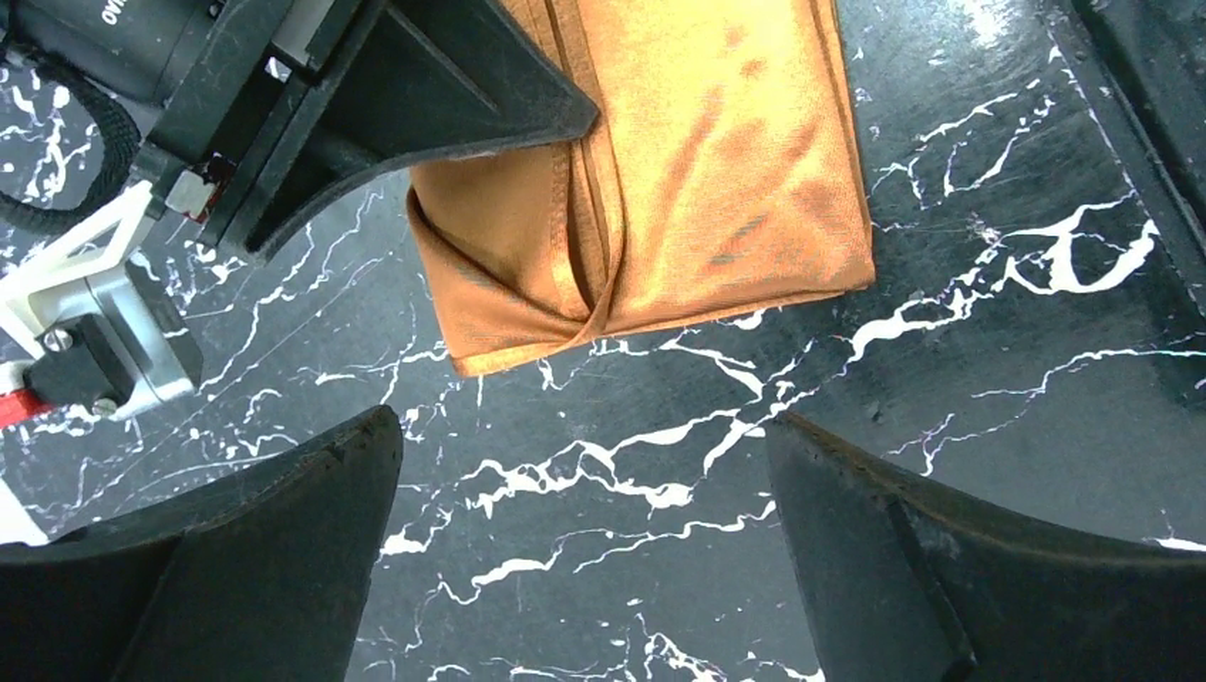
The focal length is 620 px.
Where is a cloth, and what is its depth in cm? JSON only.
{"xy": [680, 220], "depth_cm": 21.6}
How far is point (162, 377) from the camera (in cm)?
16.6
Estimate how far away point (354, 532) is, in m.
0.12
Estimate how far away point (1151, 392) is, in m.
0.19
